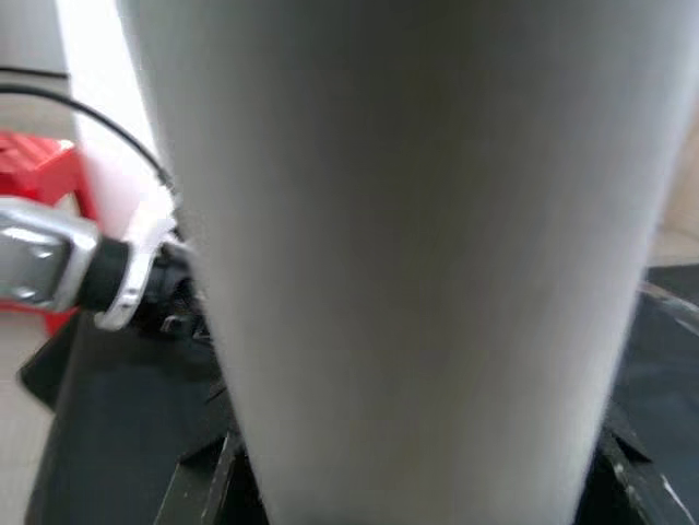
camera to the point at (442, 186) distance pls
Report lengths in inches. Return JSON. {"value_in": 1.7}
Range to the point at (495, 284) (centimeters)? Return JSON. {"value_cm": 4.6}
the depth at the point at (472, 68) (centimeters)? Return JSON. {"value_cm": 3.8}
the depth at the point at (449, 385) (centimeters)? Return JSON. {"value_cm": 5.1}
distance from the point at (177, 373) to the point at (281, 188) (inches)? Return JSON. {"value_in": 11.1}
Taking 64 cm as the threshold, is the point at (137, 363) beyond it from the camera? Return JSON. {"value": false}
